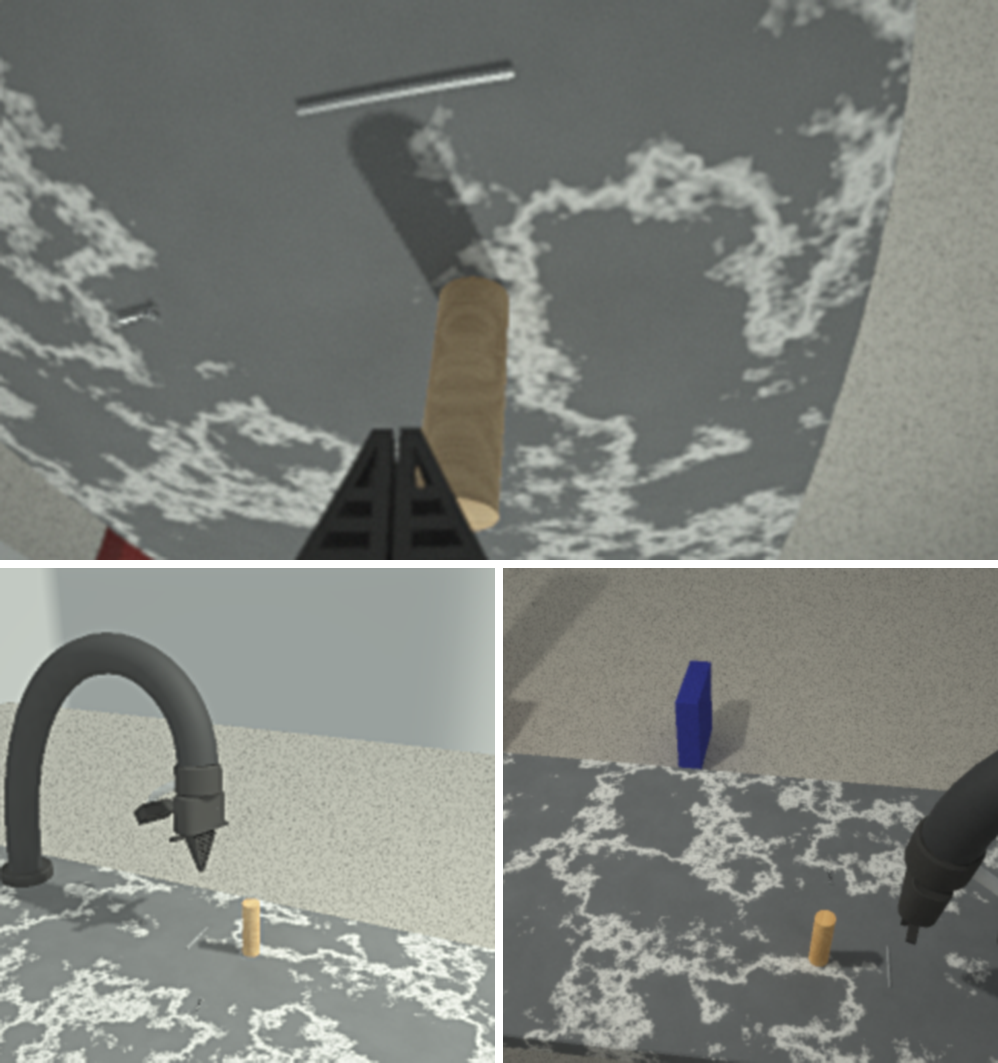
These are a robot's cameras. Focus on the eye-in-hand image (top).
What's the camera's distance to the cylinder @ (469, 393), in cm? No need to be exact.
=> The camera is 20 centimetres from the cylinder @ (469, 393).
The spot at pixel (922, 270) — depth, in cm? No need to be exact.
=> The camera is 149 centimetres from the spot at pixel (922, 270).
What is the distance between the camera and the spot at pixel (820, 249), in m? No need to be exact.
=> It's 0.21 metres away.
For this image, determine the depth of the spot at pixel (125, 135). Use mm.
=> The depth is 189 millimetres.
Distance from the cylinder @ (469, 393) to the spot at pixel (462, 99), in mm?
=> About 84 millimetres apart.
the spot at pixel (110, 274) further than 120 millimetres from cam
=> Yes
